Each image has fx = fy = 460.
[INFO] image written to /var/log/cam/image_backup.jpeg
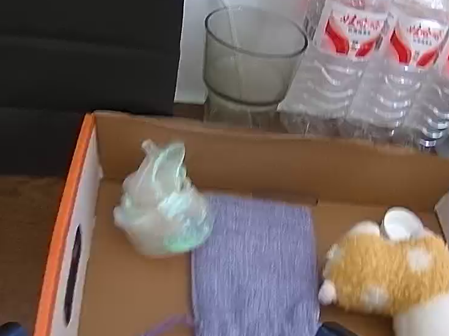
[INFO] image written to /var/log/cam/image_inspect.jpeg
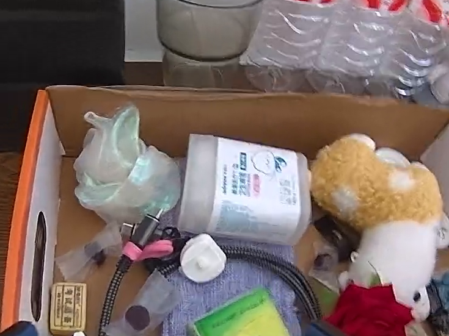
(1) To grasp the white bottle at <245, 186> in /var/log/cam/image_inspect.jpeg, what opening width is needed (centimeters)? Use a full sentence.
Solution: To grasp the white bottle at <245, 186> in /var/log/cam/image_inspect.jpeg, the gripper must open about 8.3 cm.
